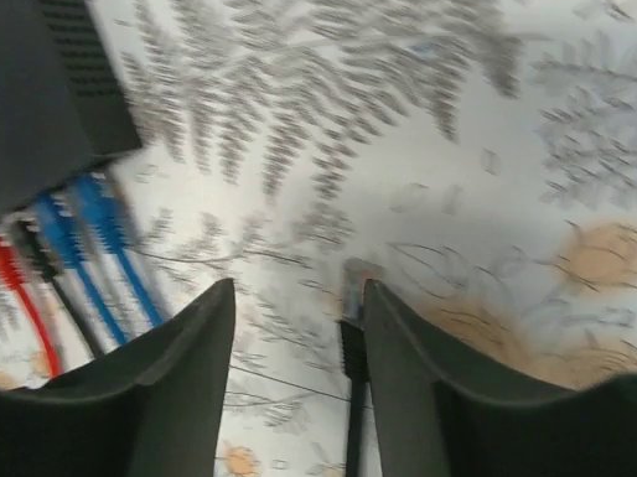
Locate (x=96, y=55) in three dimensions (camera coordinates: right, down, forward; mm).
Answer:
(-86, -71, 184)

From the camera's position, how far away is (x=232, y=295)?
0.14 metres

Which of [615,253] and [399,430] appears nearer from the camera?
[399,430]

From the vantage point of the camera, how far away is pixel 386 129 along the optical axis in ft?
0.48

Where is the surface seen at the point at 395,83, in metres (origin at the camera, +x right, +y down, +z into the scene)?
(0.023, -0.045, 0.142)

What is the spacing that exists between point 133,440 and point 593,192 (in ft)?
0.40

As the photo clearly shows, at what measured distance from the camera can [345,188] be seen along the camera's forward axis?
159 millimetres

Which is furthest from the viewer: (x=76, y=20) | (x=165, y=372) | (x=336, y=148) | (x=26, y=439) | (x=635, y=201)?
(x=76, y=20)

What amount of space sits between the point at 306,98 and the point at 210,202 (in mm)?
57

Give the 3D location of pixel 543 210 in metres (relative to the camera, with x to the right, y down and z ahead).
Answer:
(0.062, -0.008, 0.135)

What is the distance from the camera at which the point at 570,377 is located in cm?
14.4

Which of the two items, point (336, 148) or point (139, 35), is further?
point (139, 35)

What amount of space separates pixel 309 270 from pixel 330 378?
0.04 m

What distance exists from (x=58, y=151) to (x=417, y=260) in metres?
0.14

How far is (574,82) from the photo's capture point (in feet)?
0.40

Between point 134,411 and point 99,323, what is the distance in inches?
7.75

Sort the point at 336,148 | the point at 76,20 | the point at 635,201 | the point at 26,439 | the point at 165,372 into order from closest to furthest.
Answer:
1. the point at 26,439
2. the point at 165,372
3. the point at 635,201
4. the point at 336,148
5. the point at 76,20

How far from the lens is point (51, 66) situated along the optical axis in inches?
6.65

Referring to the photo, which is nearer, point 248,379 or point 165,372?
point 165,372

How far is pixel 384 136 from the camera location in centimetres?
14.8

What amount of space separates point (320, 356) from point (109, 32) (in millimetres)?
149

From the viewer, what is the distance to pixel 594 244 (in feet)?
0.43

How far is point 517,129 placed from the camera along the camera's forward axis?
132mm
